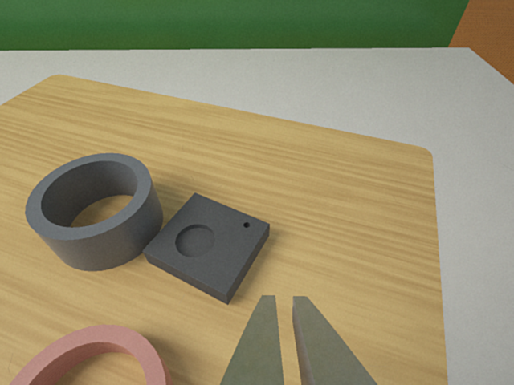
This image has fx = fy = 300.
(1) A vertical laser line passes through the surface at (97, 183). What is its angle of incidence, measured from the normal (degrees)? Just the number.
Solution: 90
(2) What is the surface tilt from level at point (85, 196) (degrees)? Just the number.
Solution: 90
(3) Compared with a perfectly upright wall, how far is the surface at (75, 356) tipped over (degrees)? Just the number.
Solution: 0
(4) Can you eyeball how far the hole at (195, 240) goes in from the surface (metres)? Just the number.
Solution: 0.006
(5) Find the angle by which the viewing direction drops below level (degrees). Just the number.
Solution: 48
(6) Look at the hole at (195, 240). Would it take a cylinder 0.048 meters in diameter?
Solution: no
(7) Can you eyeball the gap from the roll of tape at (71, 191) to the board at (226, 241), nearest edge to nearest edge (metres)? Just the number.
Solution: 0.010
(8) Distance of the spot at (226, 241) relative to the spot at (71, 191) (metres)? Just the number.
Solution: 0.156
